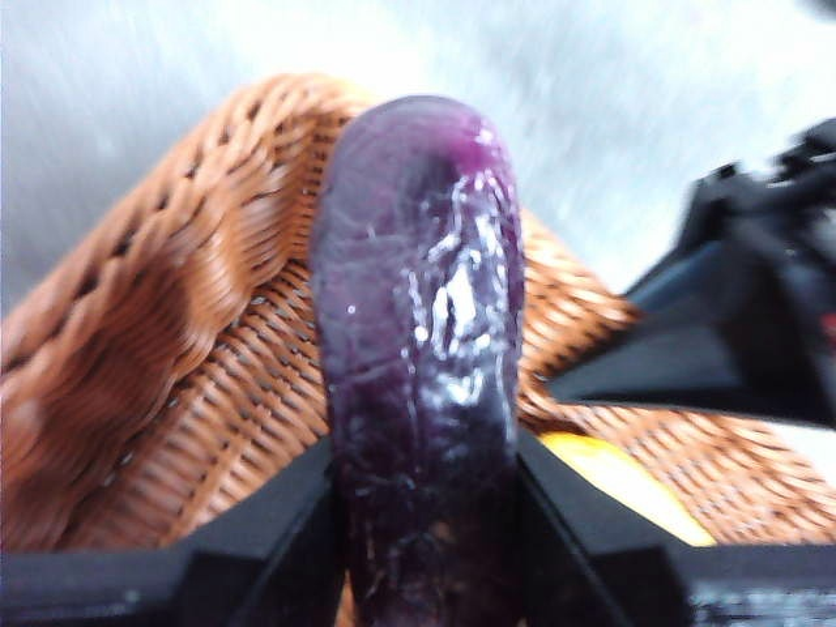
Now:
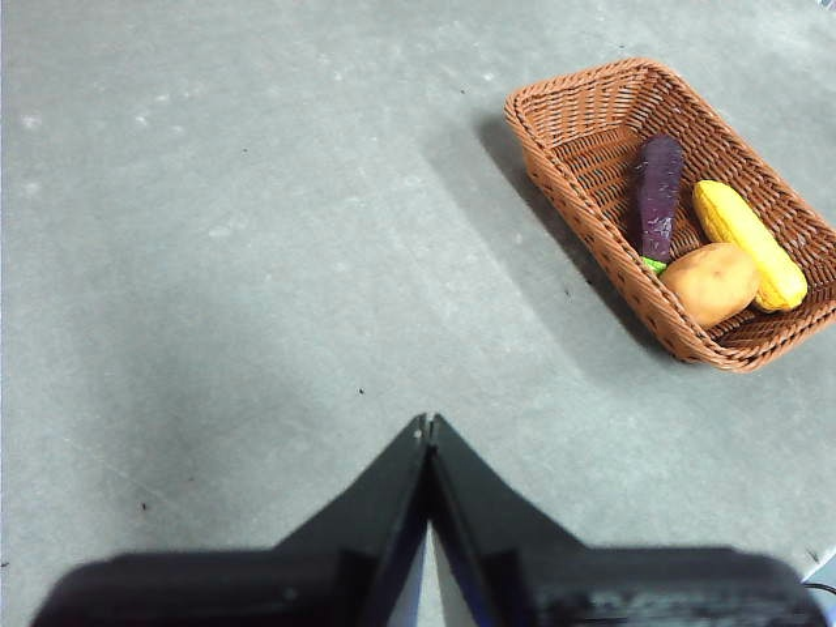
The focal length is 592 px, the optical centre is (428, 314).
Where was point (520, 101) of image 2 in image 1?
out of view
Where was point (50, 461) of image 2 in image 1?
out of view
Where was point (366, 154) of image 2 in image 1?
out of view
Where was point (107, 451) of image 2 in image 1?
out of view
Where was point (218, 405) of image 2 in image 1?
out of view
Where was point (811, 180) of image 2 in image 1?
out of view
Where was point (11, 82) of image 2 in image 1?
out of view
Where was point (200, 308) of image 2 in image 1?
out of view
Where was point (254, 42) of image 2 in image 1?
out of view
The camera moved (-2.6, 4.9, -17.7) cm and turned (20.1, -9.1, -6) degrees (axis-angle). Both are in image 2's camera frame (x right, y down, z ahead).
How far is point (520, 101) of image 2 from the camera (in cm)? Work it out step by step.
Match in image 1: out of view, so can't triangulate
Estimated depth ≈ 50.1 cm
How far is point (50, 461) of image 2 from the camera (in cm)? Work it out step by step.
Match in image 1: out of view, so can't triangulate
Estimated depth ≈ 35.7 cm
